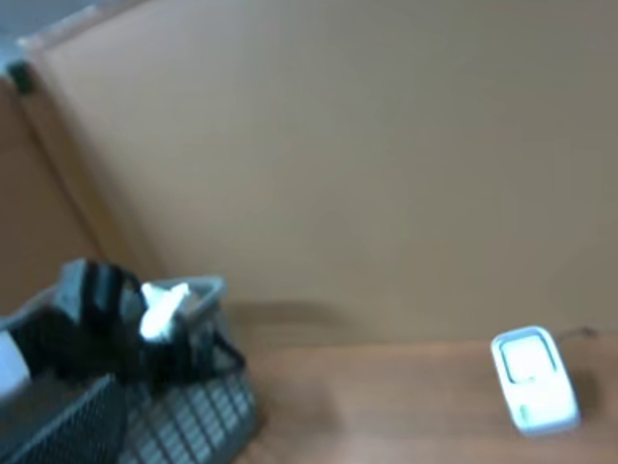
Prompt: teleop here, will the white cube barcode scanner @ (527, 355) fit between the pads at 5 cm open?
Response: No

